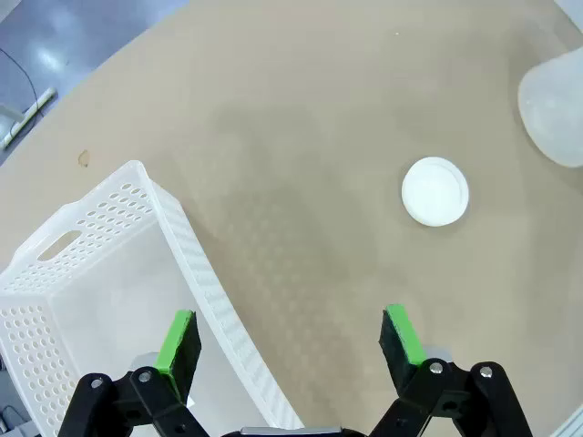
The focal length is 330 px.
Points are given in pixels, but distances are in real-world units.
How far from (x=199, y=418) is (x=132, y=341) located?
0.089 metres

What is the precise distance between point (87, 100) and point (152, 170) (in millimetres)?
135

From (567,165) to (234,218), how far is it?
309 millimetres

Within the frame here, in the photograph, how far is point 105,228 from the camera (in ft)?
0.784

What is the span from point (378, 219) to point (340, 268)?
4.8 cm

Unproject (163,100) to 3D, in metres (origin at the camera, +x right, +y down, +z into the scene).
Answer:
(-0.121, -0.119, 0.285)

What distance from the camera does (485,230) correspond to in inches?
9.43

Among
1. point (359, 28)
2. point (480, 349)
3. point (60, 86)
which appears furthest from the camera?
point (60, 86)

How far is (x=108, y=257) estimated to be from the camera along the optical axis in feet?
0.882

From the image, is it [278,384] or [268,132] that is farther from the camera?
[268,132]

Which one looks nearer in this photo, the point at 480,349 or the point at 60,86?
the point at 480,349

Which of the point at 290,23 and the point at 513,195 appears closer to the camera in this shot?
the point at 513,195

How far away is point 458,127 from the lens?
25.3cm

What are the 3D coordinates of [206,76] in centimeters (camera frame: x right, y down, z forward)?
(-7.9, -14.0, 28.3)

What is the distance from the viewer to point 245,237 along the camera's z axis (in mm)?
259

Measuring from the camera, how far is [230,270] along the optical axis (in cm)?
25.7

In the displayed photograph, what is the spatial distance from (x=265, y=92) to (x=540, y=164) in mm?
264

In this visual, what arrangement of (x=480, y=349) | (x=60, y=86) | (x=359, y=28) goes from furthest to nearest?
(x=60, y=86)
(x=359, y=28)
(x=480, y=349)

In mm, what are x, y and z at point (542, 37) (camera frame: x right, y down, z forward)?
(295, -218, 255)

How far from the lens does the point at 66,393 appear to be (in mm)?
234

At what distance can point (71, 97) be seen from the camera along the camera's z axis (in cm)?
30.2

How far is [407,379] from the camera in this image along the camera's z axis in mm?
97

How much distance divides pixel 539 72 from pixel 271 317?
0.322 meters
